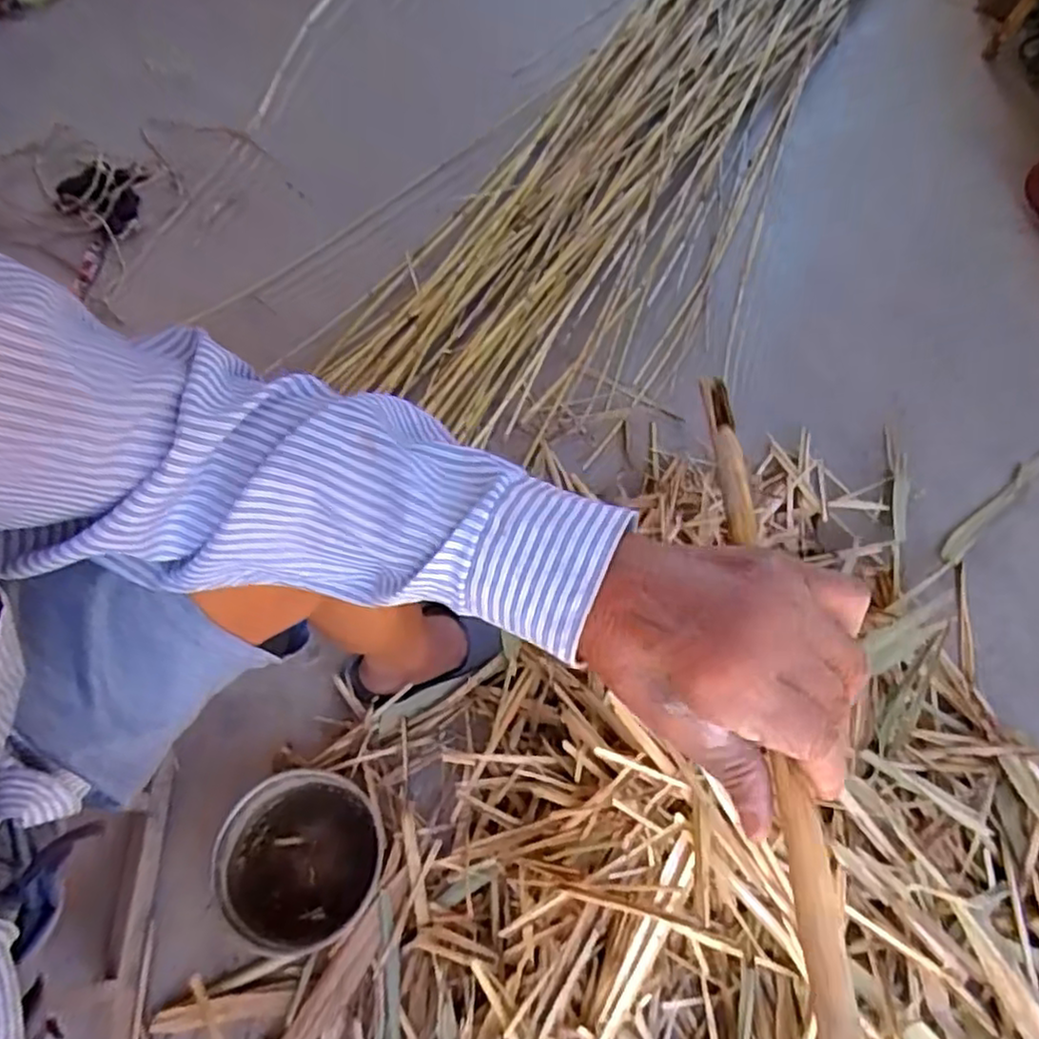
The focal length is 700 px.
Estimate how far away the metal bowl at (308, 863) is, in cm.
70.3
